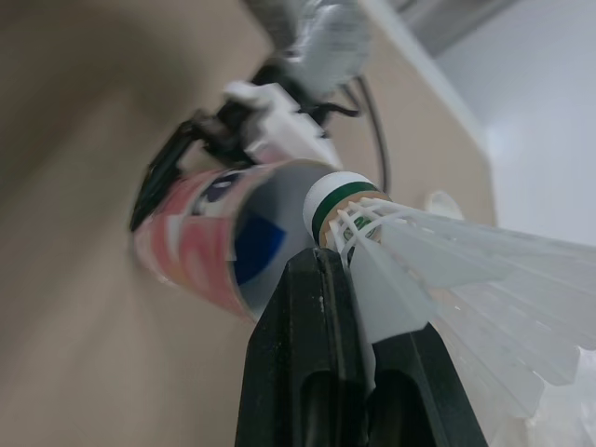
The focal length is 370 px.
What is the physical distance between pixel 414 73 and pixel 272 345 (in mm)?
762

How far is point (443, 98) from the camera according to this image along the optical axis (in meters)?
0.787

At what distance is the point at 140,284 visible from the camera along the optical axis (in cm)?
23.5

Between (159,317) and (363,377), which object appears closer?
(363,377)

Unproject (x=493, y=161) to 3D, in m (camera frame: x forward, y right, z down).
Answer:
(0.806, 0.430, -0.141)

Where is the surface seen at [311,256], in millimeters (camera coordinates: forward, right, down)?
(79, 2, 7)

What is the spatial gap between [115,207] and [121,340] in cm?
8.5

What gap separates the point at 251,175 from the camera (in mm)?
137

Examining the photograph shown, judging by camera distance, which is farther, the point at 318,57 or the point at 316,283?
the point at 318,57

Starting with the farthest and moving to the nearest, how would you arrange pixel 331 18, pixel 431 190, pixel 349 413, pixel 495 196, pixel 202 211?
pixel 495 196
pixel 431 190
pixel 331 18
pixel 202 211
pixel 349 413

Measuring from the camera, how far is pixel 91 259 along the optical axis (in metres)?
0.220

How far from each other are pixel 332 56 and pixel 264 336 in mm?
218

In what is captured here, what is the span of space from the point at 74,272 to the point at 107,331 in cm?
4.0

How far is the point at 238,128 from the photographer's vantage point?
0.740 feet

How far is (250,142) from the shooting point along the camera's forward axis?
21.9 cm

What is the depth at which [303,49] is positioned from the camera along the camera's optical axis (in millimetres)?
231

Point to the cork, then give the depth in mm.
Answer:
[339,200], 100 mm

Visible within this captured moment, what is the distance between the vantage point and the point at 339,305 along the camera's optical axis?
0.220ft
